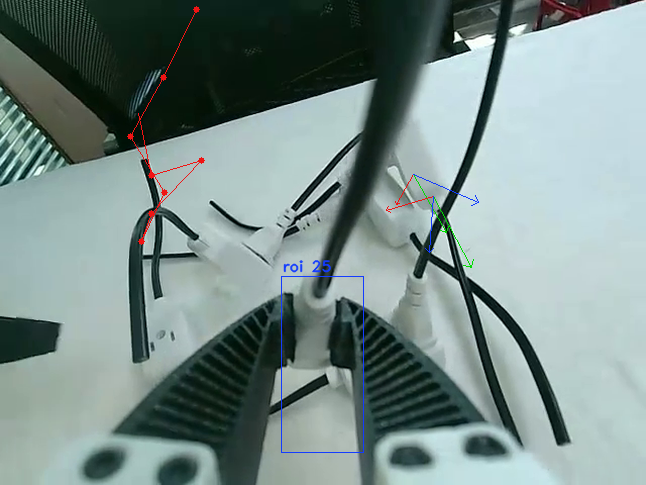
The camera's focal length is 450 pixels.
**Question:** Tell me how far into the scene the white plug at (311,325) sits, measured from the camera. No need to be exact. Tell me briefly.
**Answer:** It's about 0.13 m away.

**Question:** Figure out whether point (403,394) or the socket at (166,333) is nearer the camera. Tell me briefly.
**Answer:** point (403,394)

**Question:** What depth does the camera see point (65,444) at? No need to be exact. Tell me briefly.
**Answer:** 0.25 m.

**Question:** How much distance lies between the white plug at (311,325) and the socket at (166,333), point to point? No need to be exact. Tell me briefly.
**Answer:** My estimate is 0.16 m.

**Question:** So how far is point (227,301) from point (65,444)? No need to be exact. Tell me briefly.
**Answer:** Just about 0.11 m.

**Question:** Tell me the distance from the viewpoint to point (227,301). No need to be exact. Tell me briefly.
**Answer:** That's 0.29 m.

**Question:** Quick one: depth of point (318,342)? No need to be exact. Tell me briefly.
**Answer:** Somewhere near 0.13 m.

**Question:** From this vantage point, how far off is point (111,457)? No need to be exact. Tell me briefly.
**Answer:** I'd say 0.07 m.

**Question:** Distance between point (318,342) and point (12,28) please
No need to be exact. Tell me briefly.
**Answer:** Close to 0.71 m.

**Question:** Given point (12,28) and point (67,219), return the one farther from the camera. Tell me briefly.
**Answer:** Point (12,28) is farther.

